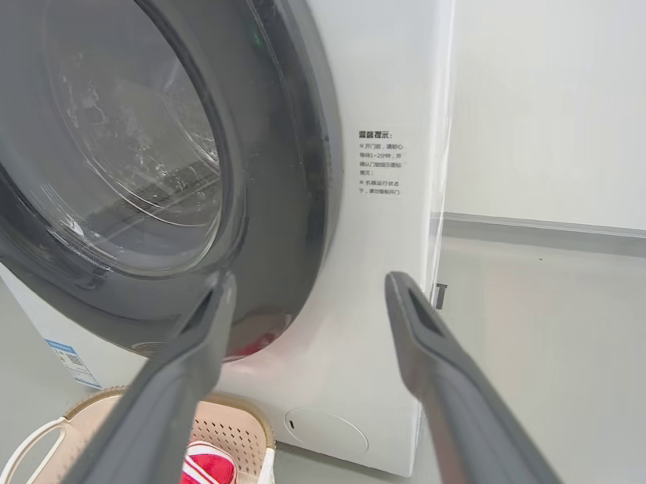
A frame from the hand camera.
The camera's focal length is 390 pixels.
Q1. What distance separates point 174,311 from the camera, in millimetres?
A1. around 375mm

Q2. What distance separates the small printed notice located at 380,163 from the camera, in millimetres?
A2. around 270mm

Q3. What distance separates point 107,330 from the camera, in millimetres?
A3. around 416mm

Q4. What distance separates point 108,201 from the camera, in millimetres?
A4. around 435mm

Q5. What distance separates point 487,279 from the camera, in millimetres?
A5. around 860mm

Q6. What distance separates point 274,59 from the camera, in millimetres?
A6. around 217mm

